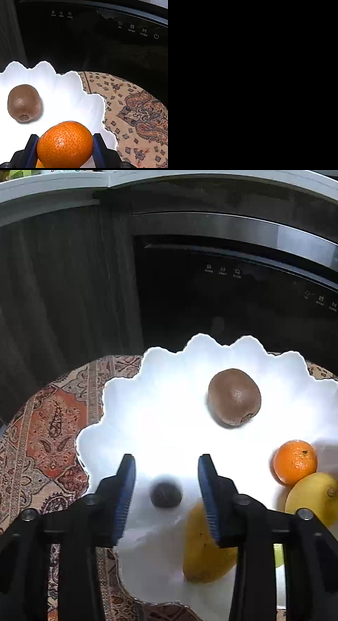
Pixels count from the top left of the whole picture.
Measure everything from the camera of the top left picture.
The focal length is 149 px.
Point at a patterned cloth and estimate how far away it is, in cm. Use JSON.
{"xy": [140, 115], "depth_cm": 24.8}
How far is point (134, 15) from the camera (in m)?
0.247
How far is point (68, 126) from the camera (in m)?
0.106
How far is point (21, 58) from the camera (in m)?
0.604
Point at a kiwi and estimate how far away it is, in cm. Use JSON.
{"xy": [24, 103], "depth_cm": 22.3}
